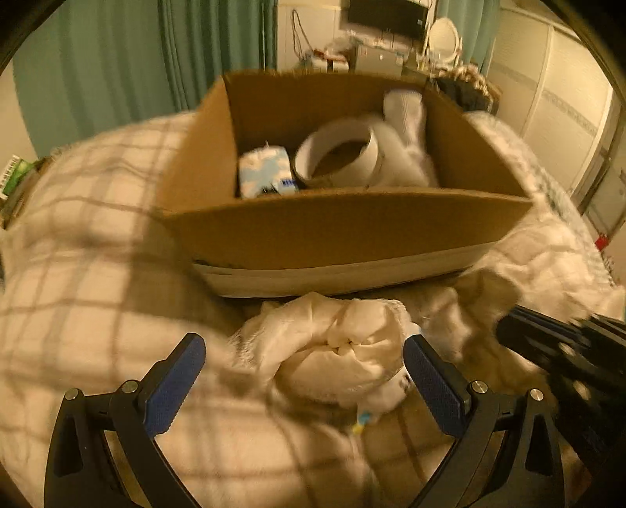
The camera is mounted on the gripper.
Need to know the nearer one: the crumpled cream cloth near 337,348 or the blue-white pack near 266,176. Return JSON.
Answer: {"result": "crumpled cream cloth"}
Work out how far the open cardboard box near 344,231 is from the camera's viewpoint. In centimeters, please. Return JSON.
Answer: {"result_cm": 10.2}
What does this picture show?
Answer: A gripper's two jaws are on either side of a crumpled cream cloth item on a plaid-covered bed, with an open cardboard box holding a few things just behind it.
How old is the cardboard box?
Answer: Can't tell from the photo.
Calculate the distance from the open cardboard box near 344,231 to the crumpled cream cloth near 337,348. In centimeters, please. Return JSON.
Answer: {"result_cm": 5.8}
What depth would a depth sensor at the camera report for the spot at pixel 321,312, in centimeters? Return JSON.
Answer: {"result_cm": 12.7}
